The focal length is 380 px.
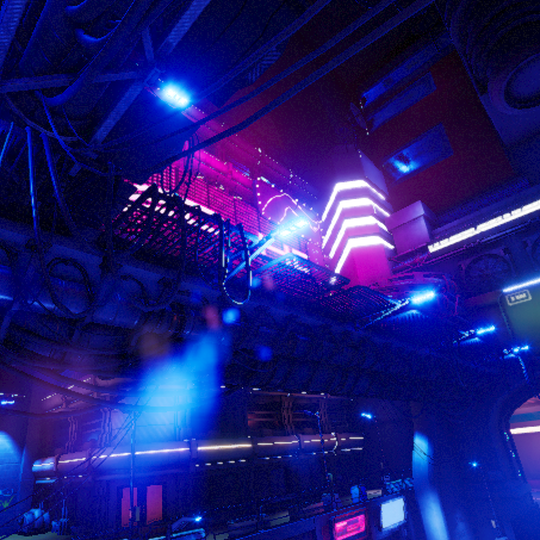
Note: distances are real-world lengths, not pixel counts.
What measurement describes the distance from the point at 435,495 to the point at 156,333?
24980mm

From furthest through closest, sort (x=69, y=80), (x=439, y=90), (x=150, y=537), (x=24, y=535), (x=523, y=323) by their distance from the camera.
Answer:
(x=439, y=90)
(x=523, y=323)
(x=24, y=535)
(x=150, y=537)
(x=69, y=80)

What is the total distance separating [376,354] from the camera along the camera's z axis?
17766mm

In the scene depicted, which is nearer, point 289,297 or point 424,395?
point 289,297

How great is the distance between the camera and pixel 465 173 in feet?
154

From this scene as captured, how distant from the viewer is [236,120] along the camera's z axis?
161 feet

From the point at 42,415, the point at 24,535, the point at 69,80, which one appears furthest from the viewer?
the point at 24,535

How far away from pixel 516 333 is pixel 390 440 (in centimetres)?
1345

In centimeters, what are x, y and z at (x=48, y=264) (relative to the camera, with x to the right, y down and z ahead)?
(-471, -12, 780)

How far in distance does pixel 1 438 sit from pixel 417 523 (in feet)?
100

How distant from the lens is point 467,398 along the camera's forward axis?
97.5 feet

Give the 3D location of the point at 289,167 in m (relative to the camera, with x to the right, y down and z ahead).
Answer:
(2.60, -14.93, 57.88)

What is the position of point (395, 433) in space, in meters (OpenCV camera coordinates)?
(10.93, 14.47, 33.48)

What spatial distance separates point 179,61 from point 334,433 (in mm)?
29460

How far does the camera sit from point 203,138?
35.7 meters

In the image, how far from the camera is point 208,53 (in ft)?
38.9

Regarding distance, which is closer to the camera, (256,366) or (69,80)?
(69,80)

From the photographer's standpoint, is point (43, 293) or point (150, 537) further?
point (150, 537)

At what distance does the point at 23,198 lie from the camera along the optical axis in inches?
261

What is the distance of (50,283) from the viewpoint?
4821 millimetres

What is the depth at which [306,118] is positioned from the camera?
6021cm

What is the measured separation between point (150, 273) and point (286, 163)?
50.6m

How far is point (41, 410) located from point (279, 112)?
2089 inches
